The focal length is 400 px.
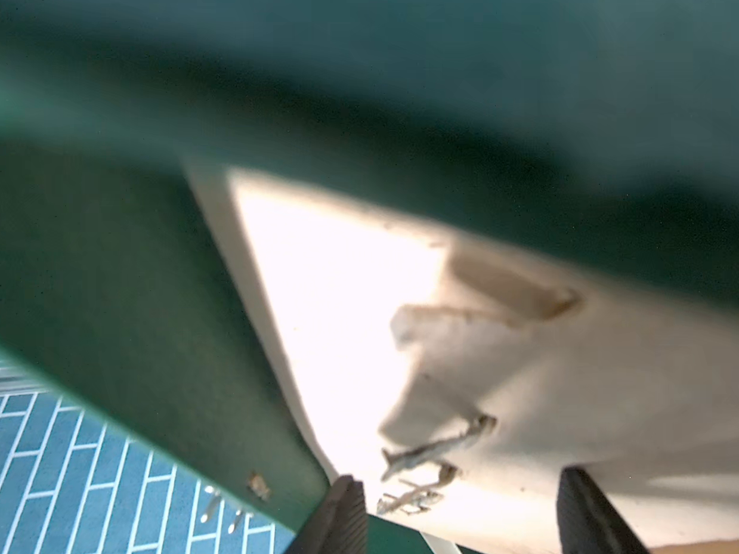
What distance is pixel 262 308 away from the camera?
0.073 meters

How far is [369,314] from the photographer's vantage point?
0.208ft

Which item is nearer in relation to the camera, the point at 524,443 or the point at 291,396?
the point at 524,443

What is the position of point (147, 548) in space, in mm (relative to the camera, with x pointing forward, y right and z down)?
(715, -328, 386)

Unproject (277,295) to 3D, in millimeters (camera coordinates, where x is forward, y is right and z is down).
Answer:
(68, -14, 3)

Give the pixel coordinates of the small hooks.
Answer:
(436, 445)

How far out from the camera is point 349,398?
0.094 metres

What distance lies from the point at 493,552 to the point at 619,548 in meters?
0.146

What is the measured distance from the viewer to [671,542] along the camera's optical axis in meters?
0.105

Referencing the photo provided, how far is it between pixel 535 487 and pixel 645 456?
0.125 feet

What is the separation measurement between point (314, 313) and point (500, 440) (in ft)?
0.158

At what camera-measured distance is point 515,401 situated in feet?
0.227

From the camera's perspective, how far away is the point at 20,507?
0.754 metres

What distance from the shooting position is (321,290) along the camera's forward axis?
6.3 cm

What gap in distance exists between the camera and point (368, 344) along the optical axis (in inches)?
2.78

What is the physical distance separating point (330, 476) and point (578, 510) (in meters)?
0.106

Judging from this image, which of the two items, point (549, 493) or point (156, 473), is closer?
point (549, 493)
